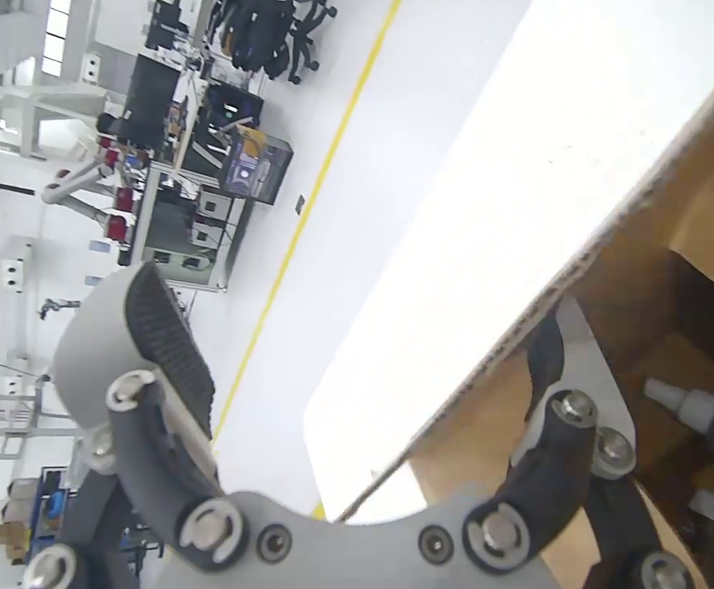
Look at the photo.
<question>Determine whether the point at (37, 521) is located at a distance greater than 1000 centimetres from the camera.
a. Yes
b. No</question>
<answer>b</answer>
